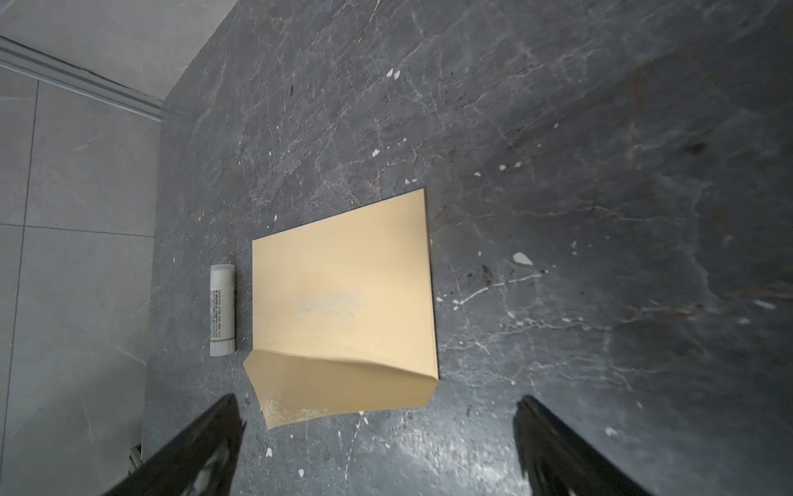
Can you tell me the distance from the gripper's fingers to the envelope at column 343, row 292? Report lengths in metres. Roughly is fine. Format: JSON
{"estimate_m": 0.13}
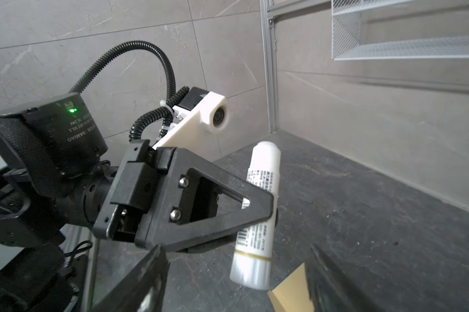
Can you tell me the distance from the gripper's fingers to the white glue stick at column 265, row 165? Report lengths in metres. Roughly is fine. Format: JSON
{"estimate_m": 0.06}
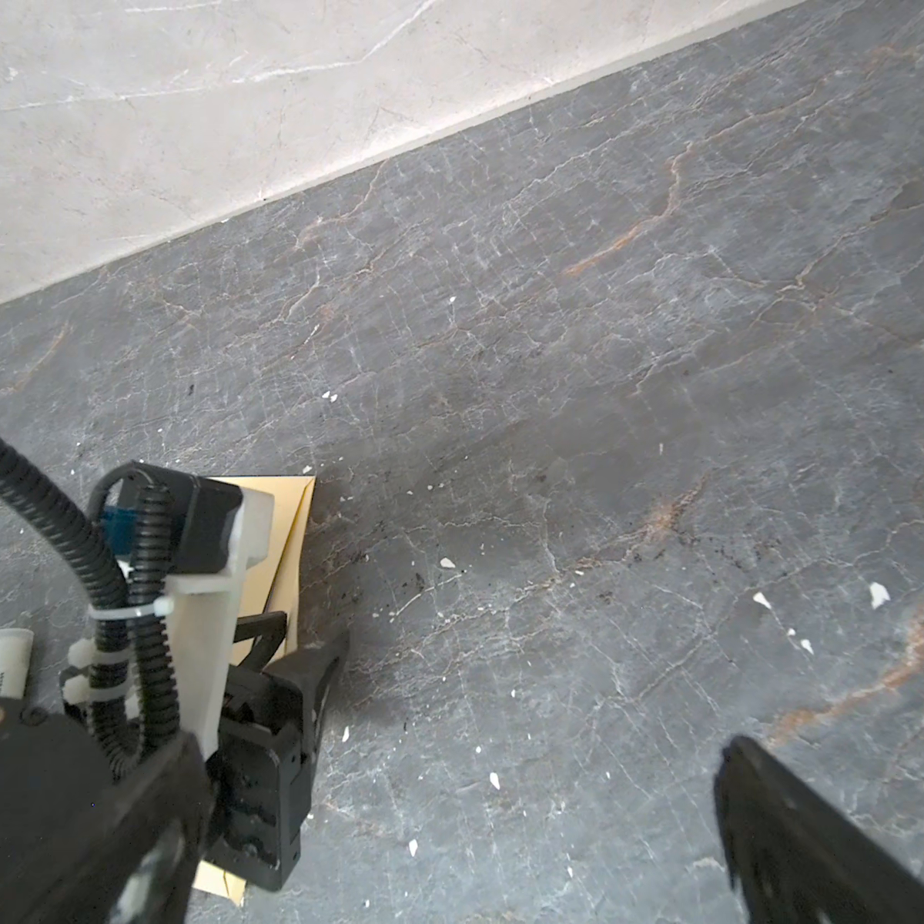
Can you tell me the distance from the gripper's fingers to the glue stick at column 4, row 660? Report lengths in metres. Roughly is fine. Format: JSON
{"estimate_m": 0.41}
